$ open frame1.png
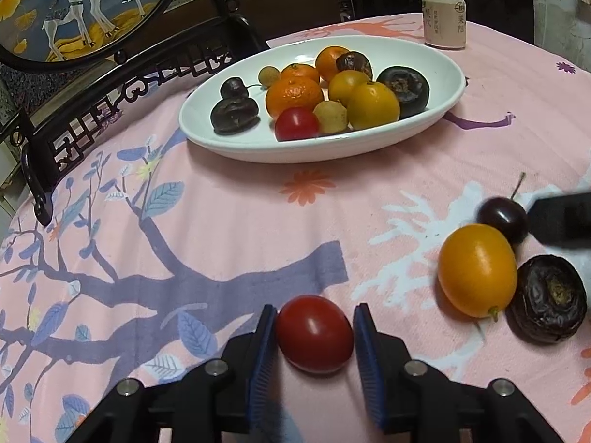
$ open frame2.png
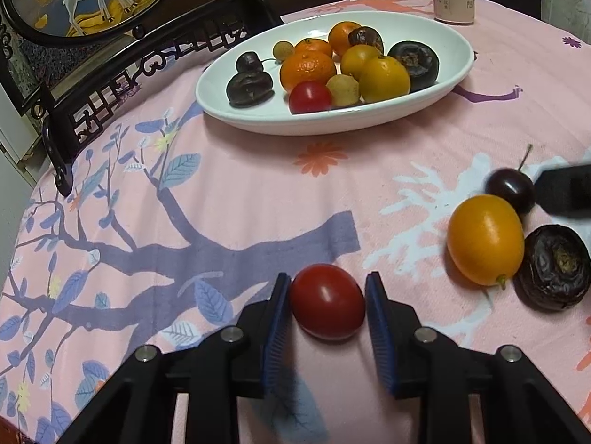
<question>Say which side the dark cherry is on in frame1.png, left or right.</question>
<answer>Right.</answer>
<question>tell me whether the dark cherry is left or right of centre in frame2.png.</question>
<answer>Right.</answer>
